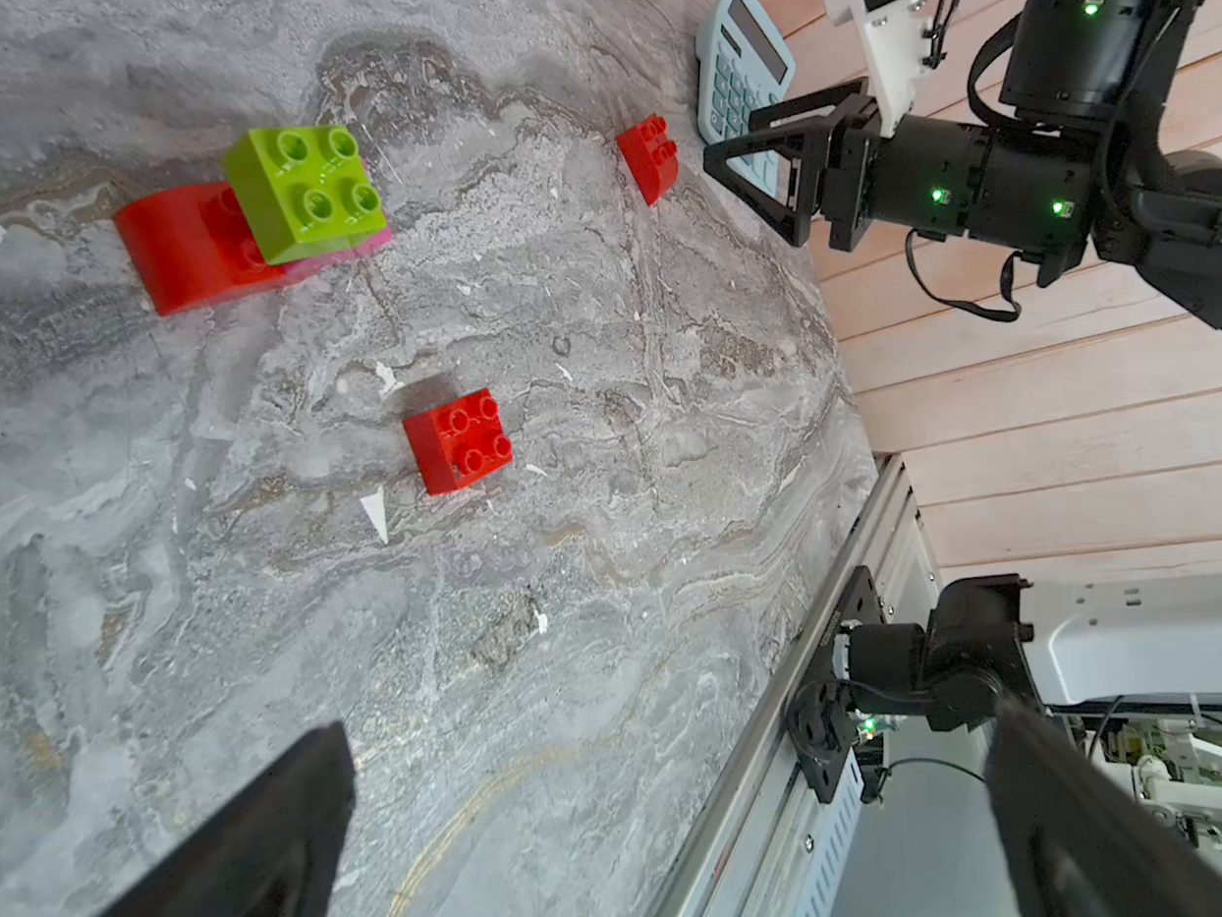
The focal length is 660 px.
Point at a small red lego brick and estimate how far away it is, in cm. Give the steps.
Position in the image: (456, 438)
Endpoints: (416, 459), (501, 428)
Span in the image = sqrt((501 - 416)**2 + (459 - 428)**2) = 90 px
Real span ~ 3.4 cm
Depth = focal length * real span / span in the image = 660 * 3.4 / 90 = 24.9 cm
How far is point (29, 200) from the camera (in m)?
0.186
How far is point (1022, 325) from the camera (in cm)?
67.9
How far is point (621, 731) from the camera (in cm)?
32.3
